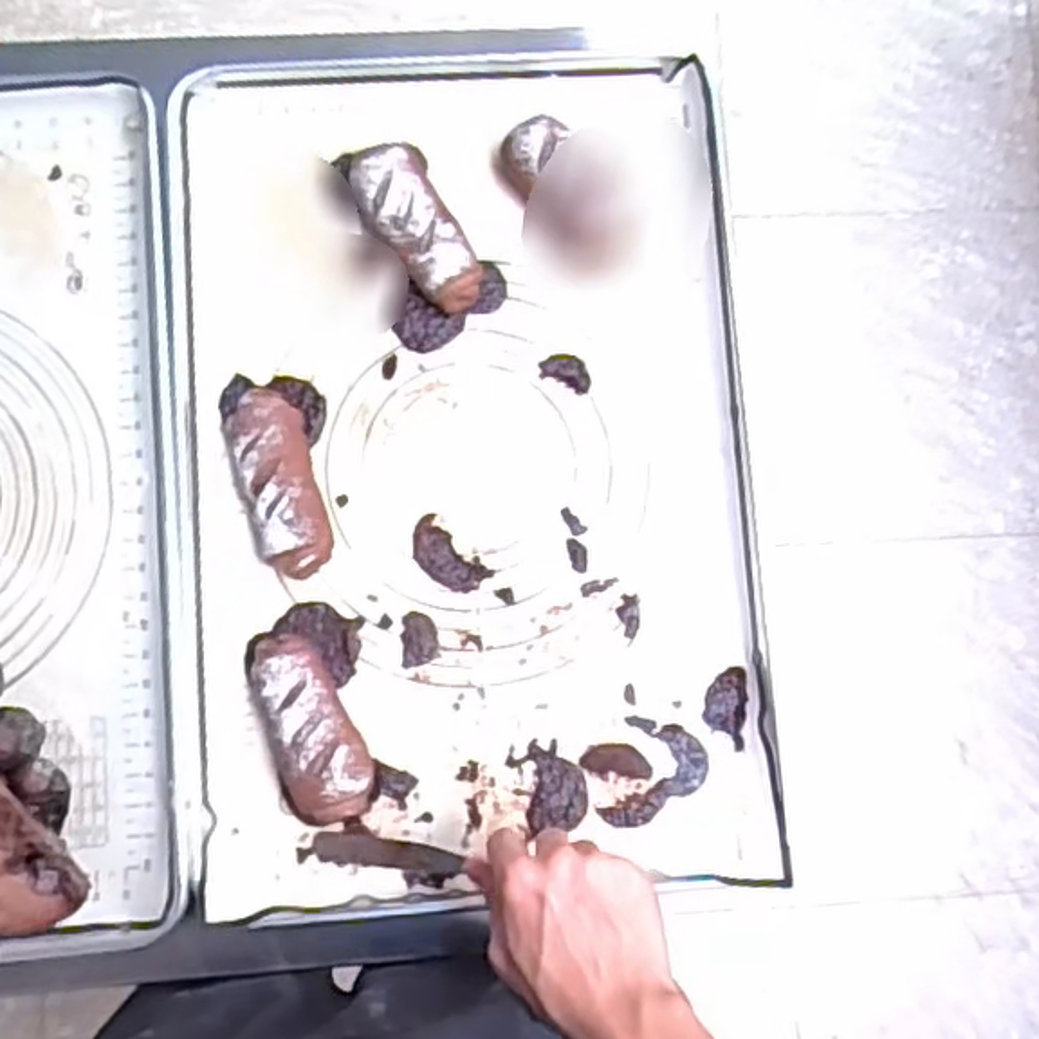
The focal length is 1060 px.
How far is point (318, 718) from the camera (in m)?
0.689
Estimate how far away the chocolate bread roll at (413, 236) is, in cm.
75.2
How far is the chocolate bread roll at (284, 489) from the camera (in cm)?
72.3
